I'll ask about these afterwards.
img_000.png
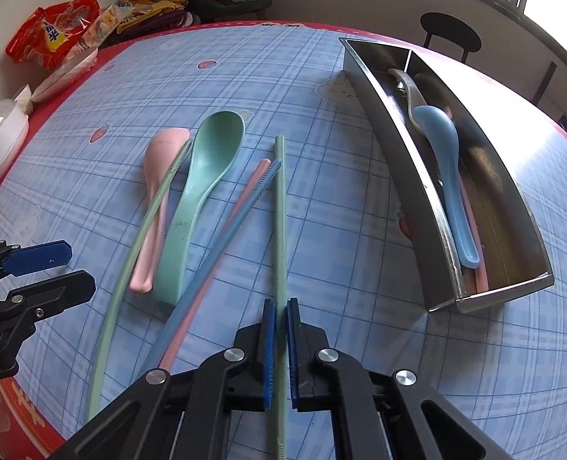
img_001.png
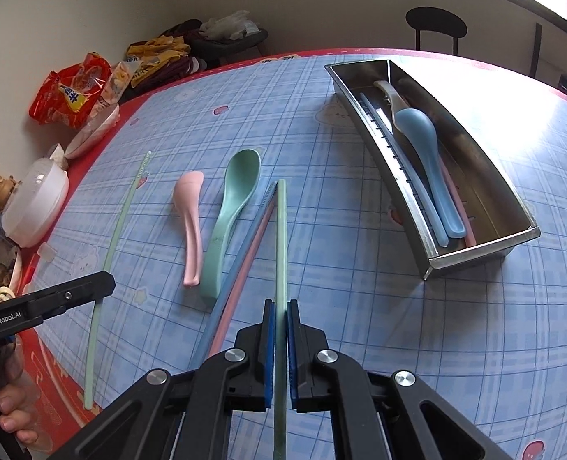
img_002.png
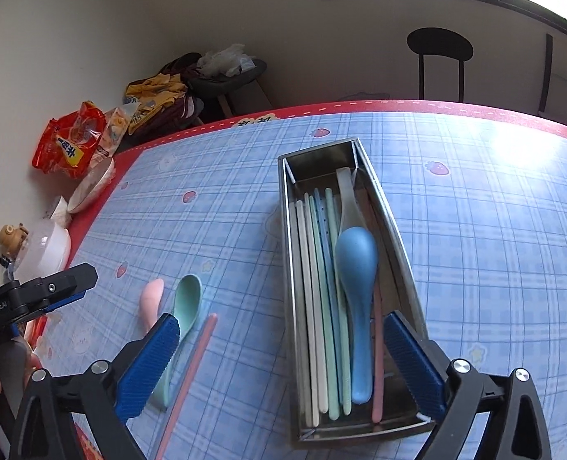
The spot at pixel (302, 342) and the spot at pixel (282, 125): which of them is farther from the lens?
the spot at pixel (282, 125)

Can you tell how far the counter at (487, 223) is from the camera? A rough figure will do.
0.20 m

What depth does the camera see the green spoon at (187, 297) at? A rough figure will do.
0.24 m

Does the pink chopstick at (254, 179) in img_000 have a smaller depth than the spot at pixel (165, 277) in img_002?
yep

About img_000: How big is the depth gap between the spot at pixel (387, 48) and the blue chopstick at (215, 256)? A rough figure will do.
0.08 m

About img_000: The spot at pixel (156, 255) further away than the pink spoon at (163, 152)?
nope

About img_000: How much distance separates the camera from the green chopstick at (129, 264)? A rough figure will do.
0.14 m

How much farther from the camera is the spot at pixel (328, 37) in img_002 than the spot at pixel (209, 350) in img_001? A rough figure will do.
0.65 m

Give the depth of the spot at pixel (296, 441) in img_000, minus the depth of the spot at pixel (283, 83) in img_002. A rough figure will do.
-0.95 m

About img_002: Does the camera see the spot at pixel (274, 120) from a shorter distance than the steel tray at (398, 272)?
nope

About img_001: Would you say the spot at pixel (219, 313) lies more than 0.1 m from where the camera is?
yep

